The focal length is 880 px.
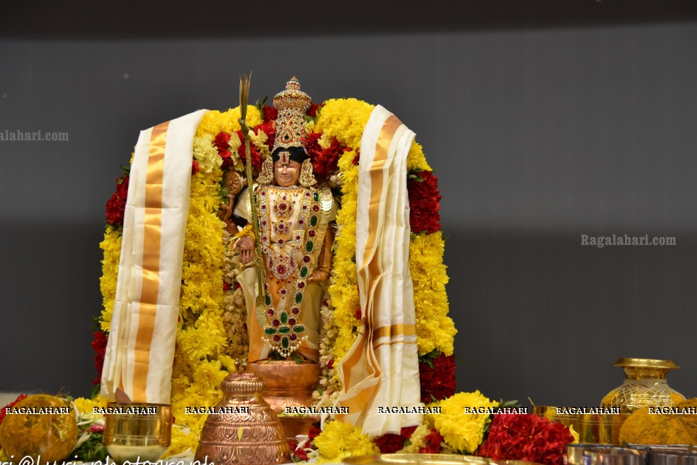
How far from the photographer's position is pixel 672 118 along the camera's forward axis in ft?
16.3

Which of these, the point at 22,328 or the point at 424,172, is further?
the point at 22,328

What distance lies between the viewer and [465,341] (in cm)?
514

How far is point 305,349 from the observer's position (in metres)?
4.14

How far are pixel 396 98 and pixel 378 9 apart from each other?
55 cm

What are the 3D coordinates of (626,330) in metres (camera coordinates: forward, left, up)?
(4.93, -1.57, -0.55)

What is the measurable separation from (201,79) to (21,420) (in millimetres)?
2676

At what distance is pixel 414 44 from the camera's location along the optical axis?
5247mm

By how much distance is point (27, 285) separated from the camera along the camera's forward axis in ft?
17.3

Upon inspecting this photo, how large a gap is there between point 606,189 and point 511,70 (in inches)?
35.2

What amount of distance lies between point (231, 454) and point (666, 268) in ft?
9.27

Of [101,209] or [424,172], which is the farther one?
[101,209]

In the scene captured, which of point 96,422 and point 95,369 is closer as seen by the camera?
point 96,422

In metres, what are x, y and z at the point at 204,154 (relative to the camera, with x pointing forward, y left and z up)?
(4.21, 0.69, 0.38)

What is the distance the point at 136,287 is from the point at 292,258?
72cm

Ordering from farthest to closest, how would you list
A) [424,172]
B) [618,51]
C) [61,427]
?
[618,51], [424,172], [61,427]

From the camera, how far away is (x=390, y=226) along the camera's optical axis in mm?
3946

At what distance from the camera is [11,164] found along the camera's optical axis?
538 centimetres

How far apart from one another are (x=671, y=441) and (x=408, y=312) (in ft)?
4.03

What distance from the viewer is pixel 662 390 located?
3.61 metres

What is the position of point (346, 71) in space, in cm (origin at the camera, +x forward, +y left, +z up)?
(527, 1, 97)

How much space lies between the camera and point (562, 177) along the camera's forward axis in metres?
5.08

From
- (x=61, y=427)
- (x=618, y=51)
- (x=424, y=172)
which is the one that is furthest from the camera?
(x=618, y=51)
